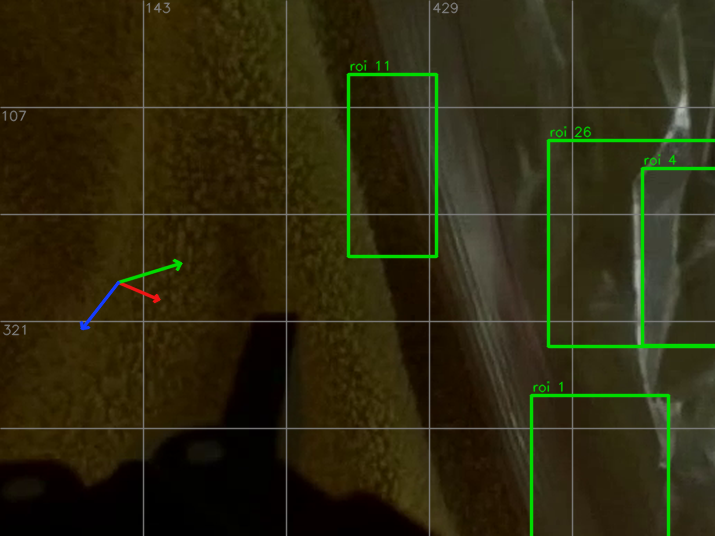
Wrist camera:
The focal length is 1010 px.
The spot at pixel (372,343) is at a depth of 23 cm.
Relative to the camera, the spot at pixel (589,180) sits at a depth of 23 cm.
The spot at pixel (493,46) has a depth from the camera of 23 cm.
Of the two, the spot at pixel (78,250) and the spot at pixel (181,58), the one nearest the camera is the spot at pixel (181,58).
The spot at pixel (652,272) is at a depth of 23 cm.
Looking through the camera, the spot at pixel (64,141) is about 24 cm away.
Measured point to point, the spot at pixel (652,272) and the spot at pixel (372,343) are 6 cm apart.
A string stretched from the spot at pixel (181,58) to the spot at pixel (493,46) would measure 7 cm.
